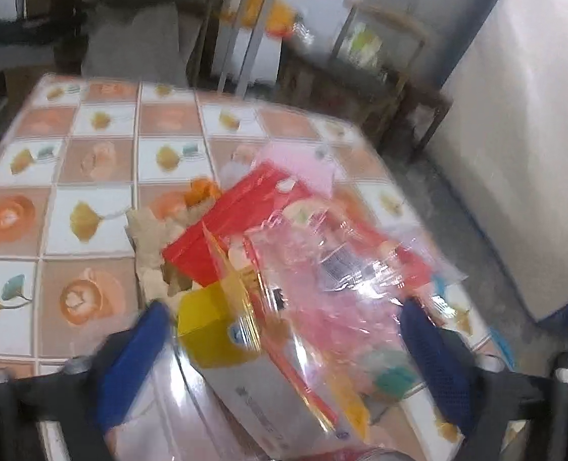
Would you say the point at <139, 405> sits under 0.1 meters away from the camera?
No
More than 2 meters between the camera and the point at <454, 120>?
No
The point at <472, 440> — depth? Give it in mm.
46 millimeters
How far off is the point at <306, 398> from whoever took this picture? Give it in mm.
153 millimeters
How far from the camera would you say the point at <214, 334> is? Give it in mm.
165 millimeters
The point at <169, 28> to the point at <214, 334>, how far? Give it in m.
1.390 meters
